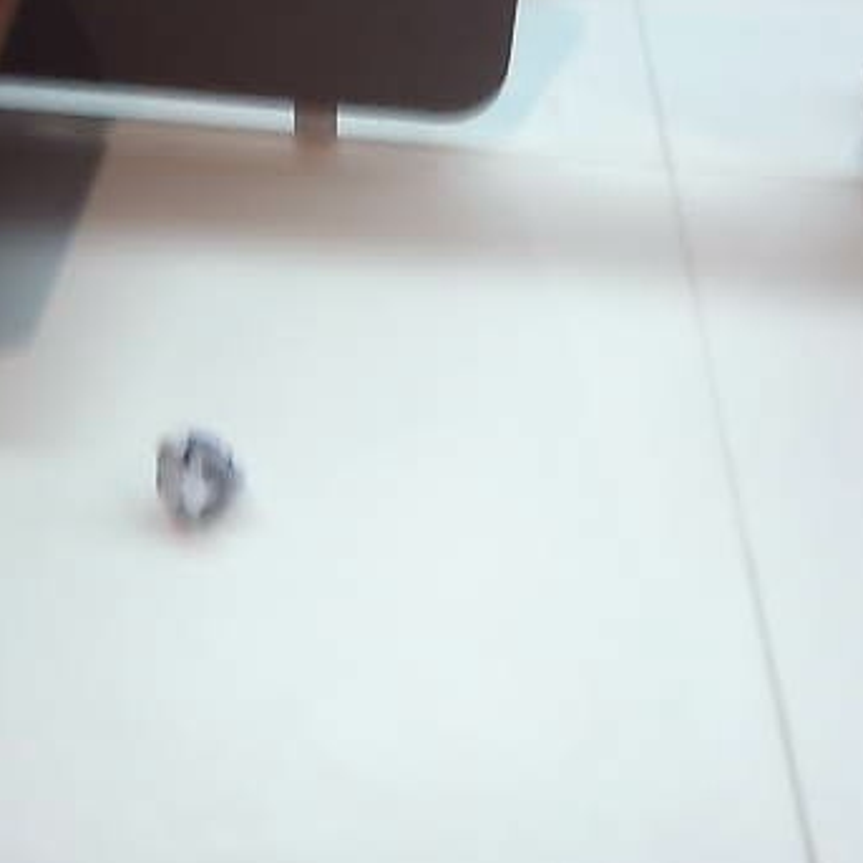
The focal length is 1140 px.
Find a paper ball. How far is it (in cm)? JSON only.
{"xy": [194, 476], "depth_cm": 43.6}
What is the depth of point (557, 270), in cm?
58.3
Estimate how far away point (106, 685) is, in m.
0.400
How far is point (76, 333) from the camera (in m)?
0.520
